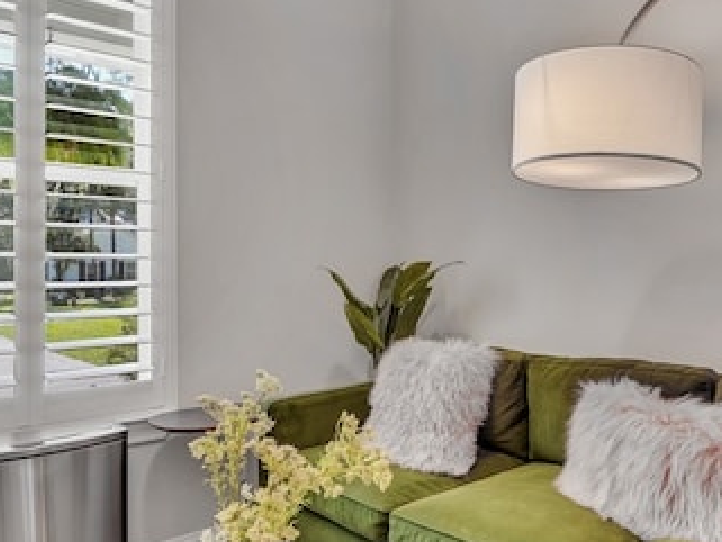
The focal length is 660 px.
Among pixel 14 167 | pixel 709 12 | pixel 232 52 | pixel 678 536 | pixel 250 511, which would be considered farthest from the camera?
pixel 232 52

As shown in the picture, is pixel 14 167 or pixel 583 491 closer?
pixel 583 491

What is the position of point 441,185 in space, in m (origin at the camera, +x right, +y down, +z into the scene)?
(0.40, -0.41, 3.12)

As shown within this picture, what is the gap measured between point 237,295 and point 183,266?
0.26 meters

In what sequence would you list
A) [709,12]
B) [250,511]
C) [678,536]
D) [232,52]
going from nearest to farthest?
[250,511] < [678,536] < [709,12] < [232,52]

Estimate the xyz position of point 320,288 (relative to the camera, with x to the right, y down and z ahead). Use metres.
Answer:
(-0.16, 0.08, 3.19)

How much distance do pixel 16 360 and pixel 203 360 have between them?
639 mm

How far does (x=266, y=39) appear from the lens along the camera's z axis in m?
3.01

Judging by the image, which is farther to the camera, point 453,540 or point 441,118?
point 441,118

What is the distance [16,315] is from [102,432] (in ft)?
1.57

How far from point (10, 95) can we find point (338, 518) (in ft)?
5.77

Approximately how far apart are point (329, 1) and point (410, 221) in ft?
3.68

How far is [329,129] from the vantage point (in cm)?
321

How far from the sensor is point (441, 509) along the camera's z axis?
191 cm

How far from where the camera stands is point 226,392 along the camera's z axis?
2.90 meters

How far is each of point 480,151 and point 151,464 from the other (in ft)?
6.07

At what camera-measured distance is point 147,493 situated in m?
2.77

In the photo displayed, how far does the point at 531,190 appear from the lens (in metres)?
2.69

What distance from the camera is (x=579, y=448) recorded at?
191 cm

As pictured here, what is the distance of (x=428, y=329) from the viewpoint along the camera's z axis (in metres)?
3.25

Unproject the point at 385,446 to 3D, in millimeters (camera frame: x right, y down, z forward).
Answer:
(106, 625, 2387)

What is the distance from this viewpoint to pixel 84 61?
101 inches

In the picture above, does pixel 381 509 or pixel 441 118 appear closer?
pixel 381 509
